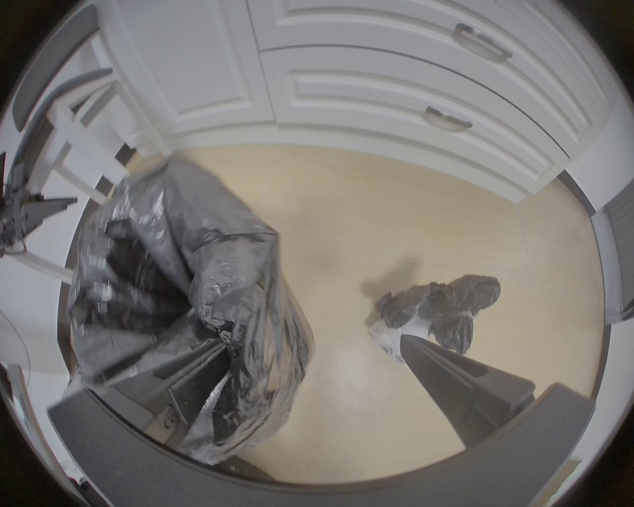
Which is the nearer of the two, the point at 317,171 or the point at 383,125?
the point at 383,125

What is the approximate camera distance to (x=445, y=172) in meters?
0.383

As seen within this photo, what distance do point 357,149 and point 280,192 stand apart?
0.242m

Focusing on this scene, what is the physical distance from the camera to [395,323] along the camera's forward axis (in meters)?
0.220

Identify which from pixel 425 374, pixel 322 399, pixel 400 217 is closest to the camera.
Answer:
pixel 425 374

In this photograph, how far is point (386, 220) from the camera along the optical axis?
35.4 cm

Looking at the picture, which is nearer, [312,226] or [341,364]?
[341,364]

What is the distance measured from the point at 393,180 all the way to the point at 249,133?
1.423ft

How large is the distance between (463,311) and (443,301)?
3.2 centimetres

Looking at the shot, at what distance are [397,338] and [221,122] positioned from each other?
0.664 metres

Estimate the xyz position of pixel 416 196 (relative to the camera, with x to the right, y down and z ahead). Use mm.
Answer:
(246, -142, 370)

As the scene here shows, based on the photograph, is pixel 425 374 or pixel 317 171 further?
pixel 317 171

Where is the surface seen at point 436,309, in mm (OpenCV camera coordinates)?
(149, 70, 180)

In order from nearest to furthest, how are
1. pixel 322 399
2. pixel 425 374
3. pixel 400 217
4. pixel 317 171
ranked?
pixel 425 374, pixel 322 399, pixel 400 217, pixel 317 171

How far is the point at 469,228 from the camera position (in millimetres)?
337

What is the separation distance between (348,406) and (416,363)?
0.282m

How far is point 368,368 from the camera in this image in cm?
26.6

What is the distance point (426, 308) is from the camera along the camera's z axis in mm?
193

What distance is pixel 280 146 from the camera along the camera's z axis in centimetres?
45.0

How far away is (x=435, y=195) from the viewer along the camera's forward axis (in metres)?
0.368

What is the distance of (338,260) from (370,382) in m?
0.241

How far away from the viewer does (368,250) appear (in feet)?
1.104

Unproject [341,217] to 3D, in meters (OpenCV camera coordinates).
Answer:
(0.055, -0.079, 0.363)
